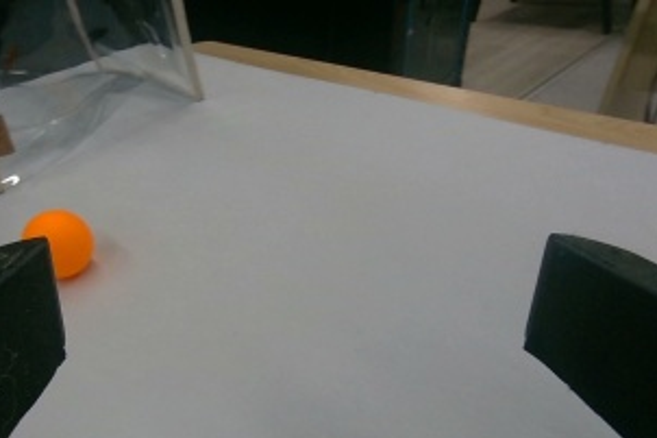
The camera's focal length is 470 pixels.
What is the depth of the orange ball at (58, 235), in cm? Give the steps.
Real span ≈ 3.9 cm
Edge pixels: (39, 214), (86, 266)
Apparent span = √((86 − 39)² + (266 − 214)²) = 70 px
Depth = focal length × real span ÷ apparent span = 470 × 3.9 ÷ 70 = 26.2 cm
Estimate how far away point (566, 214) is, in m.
0.28
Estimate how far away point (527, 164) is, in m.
0.33
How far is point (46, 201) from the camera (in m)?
0.36
